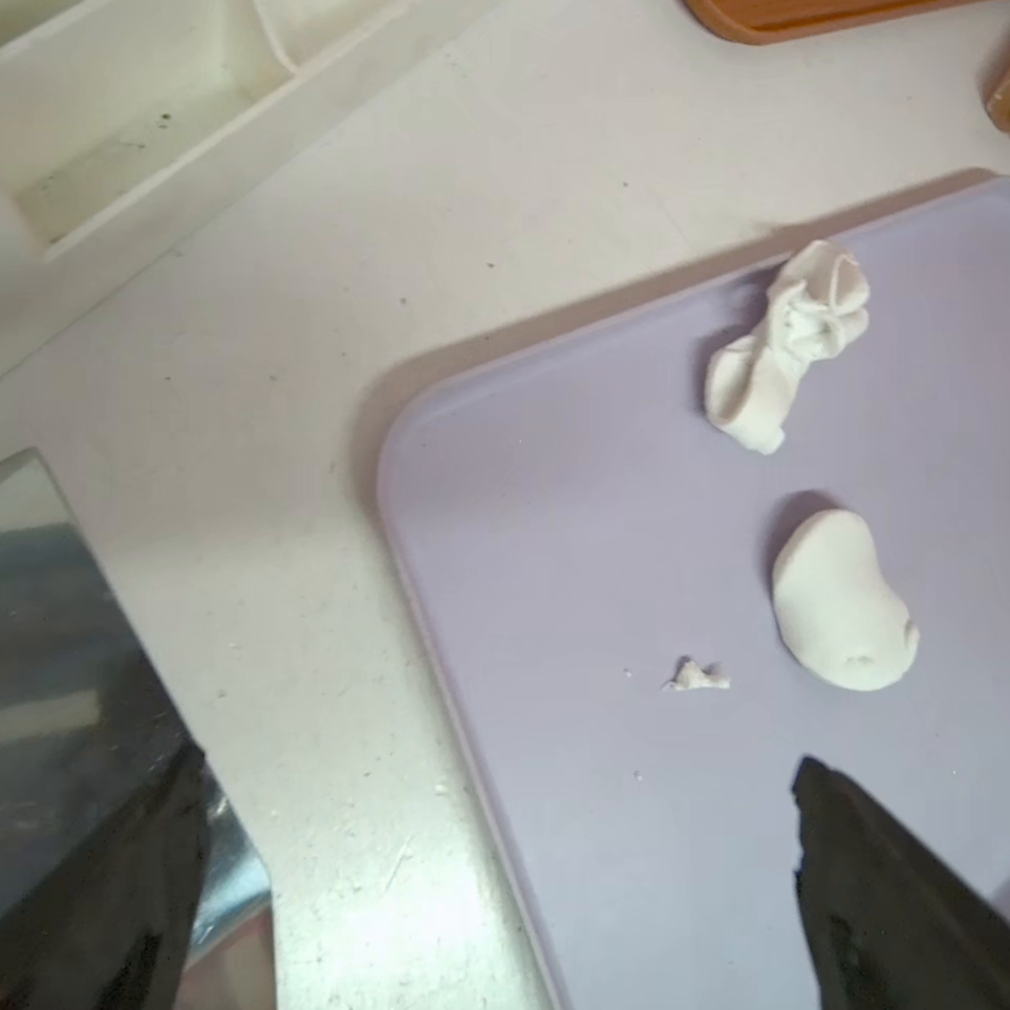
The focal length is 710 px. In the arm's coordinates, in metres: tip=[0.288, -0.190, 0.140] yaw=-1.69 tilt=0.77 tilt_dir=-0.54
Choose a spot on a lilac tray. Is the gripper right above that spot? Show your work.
Lilac tray: at (572, 555)
Where the gripper would land: (334, 689)
Gap right in the image ≈ 0.079 m
Gap up in the image ≈ 0.037 m
Image right, in the arm's axes = (cos(yaw), sin(yaw)) = (cos(-1.69), sin(-1.69)) = (-0.119, -0.993)
Image up, in the arm's axes = (-sin(yaw), cos(yaw)) = (0.993, -0.119)
Move = gap right × image right + gap up × image up = 0.079 × (-0.119, -0.993) + 0.037 × (0.993, -0.119) = (0.027, -0.083) m
New position = tip + move = (0.288, -0.190) + (0.027, -0.083) = (0.315, -0.273) m
Length of the move = √(0.027² + (-0.083)²) = 0.087 m
Lined up (within 0.02 m)? 0.087 ≥ 0.02, so no
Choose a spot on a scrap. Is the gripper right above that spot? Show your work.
Scrap: at (787, 340)
Where the gripper would land: (334, 689)
Gap right in the image ≈ 0.169 m
Gap up in the image ≈ 0.115 m
Image right, in the arm's axes = (cos(yaw), sin(yaw)) = (cos(-1.69), sin(-1.69)) = (-0.119, -0.993)
Image up, in the arm's axes = (-sin(yaw), cos(yaw)) = (0.993, -0.119)
Move = gap right × image right + gap up × image up = 0.169 × (-0.119, -0.993) + 0.115 × (0.993, -0.119) = (0.094, -0.182) m
New position = tip + move = (0.288, -0.190) + (0.094, -0.182) = (0.382, -0.372) m
Length of the move = √(0.094² + (-0.182)²) = 0.205 m
Lined up (within 0.02 m)? 0.205 ≥ 0.02, so no
